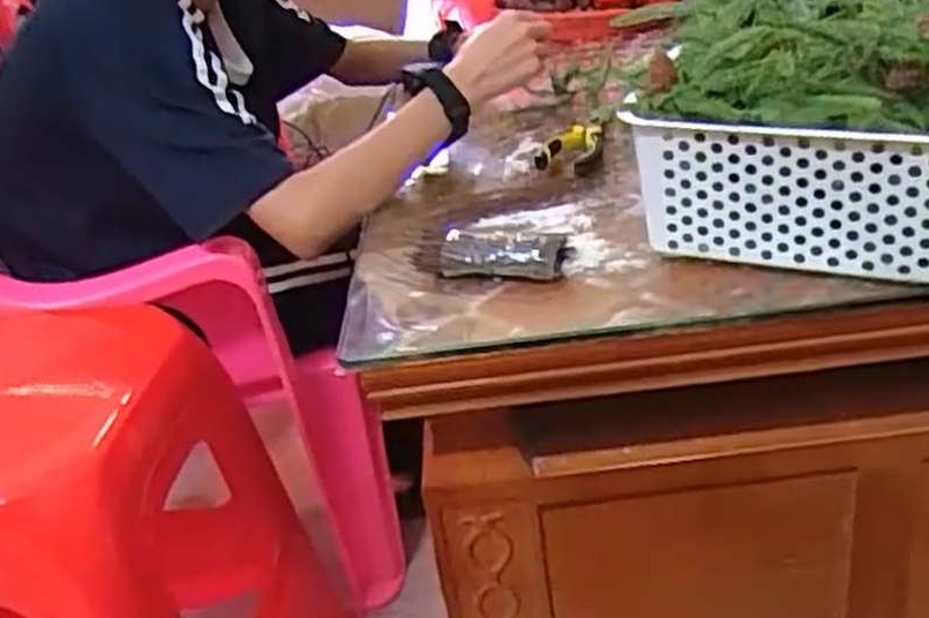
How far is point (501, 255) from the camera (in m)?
0.693
